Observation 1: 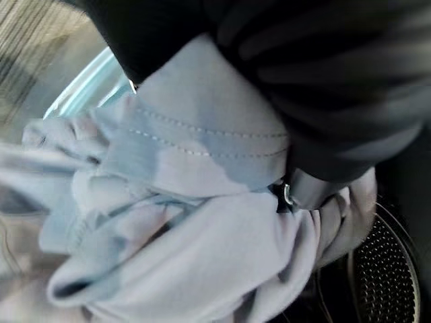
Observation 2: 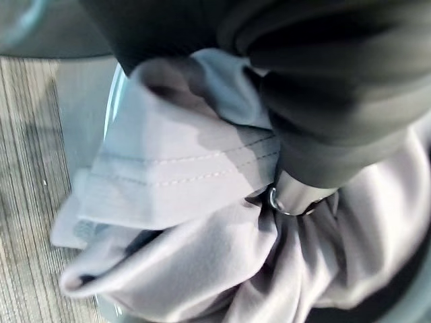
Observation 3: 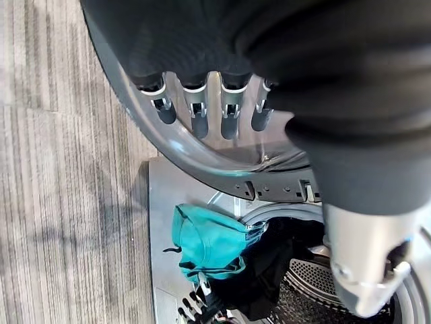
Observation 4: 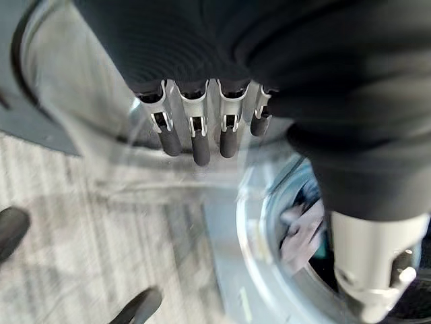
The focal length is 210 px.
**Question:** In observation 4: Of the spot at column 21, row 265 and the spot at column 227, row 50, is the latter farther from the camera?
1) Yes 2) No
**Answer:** 2

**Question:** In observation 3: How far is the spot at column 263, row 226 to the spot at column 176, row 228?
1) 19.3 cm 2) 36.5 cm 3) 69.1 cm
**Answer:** 1

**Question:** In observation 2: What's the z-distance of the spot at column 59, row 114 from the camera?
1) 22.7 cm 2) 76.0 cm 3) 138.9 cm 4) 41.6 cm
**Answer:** 4

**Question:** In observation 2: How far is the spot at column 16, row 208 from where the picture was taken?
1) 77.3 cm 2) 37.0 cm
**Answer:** 2

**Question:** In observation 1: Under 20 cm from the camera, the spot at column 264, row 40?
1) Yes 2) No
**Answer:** 1

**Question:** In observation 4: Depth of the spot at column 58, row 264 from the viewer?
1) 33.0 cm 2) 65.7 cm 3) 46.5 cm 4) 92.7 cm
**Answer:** 3

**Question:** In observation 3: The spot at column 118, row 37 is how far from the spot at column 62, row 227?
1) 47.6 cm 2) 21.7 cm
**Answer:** 1

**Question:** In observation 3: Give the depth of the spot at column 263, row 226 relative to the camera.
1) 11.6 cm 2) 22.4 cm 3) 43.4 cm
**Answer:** 3

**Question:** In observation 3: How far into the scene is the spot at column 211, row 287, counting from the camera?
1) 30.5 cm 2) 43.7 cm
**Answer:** 2

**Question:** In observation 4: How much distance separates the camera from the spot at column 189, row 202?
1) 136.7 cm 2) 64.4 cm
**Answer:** 2

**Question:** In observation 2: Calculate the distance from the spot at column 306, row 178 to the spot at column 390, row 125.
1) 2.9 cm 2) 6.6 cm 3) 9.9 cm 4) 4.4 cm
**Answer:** 1

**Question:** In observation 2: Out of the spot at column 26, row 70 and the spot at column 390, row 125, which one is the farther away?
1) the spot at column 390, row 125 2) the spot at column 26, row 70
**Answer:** 2

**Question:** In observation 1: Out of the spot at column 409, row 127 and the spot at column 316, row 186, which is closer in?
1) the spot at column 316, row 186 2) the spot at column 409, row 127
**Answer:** 2

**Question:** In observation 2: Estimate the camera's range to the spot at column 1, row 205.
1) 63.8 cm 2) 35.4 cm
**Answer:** 2

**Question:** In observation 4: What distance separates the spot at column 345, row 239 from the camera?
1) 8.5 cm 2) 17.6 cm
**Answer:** 1

